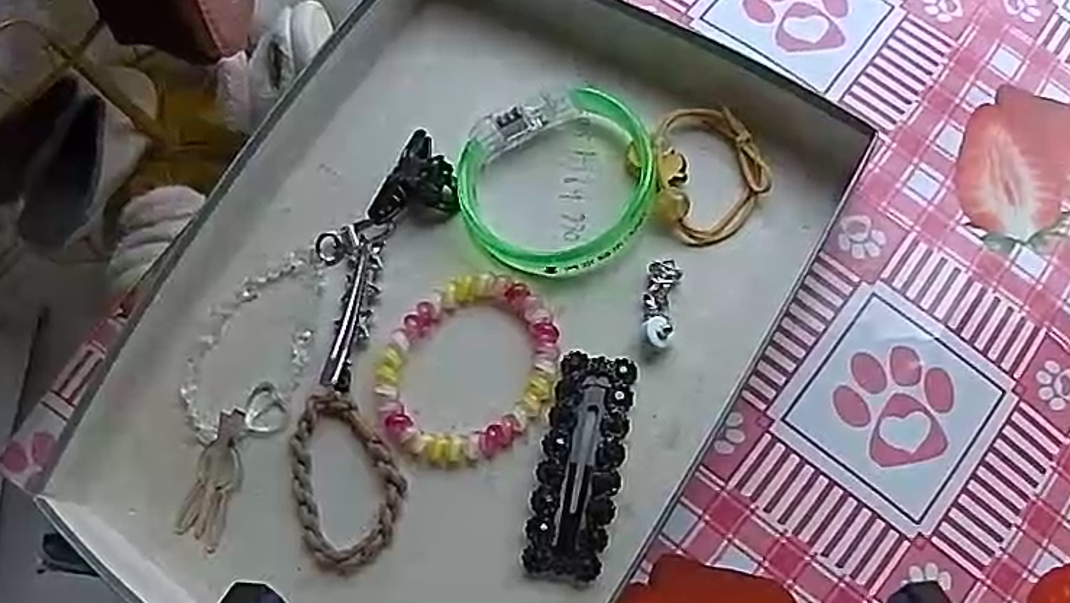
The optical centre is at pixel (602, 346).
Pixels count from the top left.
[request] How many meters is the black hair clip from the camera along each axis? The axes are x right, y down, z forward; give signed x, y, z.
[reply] (0.000, 0.036, 0.313)
